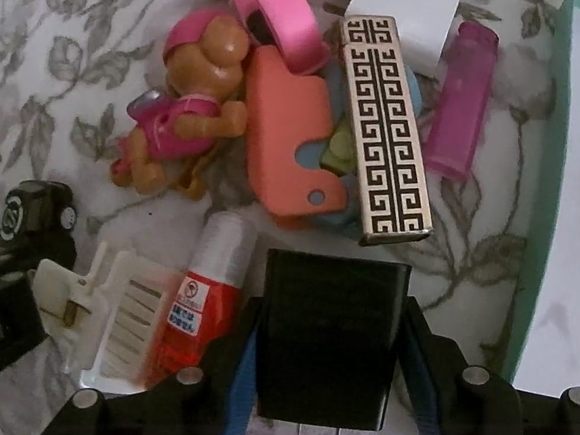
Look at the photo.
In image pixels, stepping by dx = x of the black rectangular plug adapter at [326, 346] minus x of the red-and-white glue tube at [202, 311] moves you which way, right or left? right
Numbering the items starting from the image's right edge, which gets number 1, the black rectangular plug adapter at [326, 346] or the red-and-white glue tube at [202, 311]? the black rectangular plug adapter
